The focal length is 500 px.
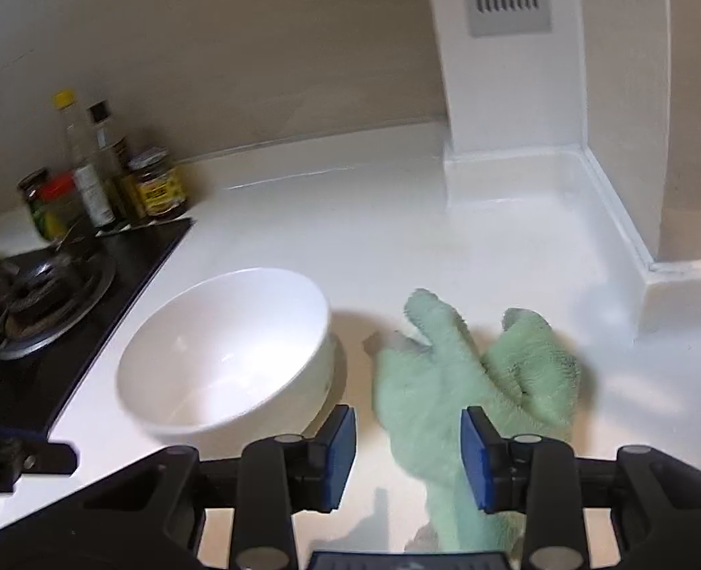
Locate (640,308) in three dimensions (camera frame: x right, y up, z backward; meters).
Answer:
(0.207, -0.016, -0.316)

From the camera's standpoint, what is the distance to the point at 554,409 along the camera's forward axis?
0.872 feet

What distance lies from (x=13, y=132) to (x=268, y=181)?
549mm

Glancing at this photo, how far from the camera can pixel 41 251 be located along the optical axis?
769 millimetres

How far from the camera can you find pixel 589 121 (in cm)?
46.0

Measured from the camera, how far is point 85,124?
0.672 m

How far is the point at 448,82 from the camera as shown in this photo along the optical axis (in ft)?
1.597

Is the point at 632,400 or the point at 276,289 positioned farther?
the point at 276,289

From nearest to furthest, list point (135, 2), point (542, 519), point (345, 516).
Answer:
point (542, 519)
point (345, 516)
point (135, 2)

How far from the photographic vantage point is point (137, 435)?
0.375 m

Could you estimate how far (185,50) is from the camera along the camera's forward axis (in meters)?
0.650

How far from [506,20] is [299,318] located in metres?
0.350

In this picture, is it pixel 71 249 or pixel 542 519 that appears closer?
pixel 542 519

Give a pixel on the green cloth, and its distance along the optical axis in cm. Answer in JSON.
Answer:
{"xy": [464, 392], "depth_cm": 25.7}

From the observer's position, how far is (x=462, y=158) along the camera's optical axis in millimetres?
530

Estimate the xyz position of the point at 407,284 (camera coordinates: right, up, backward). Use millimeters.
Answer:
(53, 0, -460)

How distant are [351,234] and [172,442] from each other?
0.340 metres

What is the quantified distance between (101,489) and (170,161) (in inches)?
28.15
